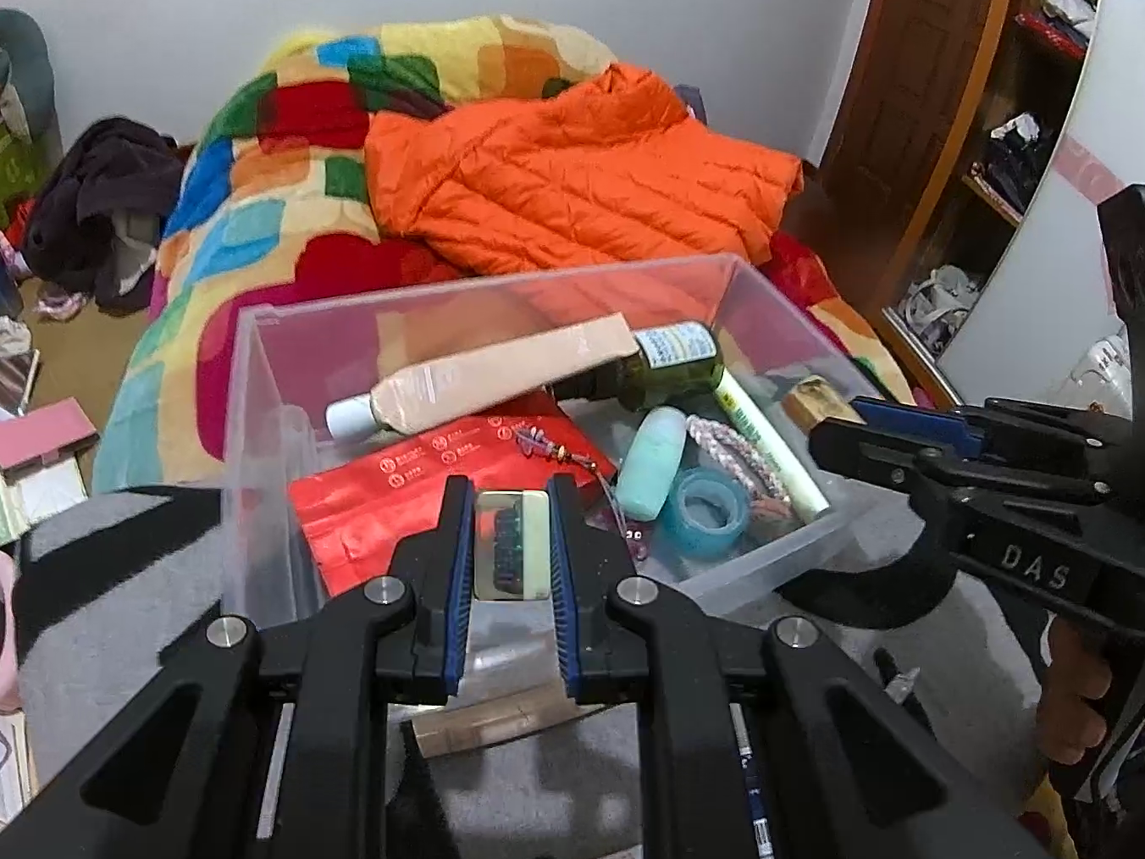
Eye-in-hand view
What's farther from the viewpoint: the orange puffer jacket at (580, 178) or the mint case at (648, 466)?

The orange puffer jacket

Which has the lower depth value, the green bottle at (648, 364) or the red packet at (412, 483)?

The red packet

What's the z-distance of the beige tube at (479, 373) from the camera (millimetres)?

229 mm

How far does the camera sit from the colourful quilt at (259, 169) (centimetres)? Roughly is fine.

57 cm

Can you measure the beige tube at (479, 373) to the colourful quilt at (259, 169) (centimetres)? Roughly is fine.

53 cm

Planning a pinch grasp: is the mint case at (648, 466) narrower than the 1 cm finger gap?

No

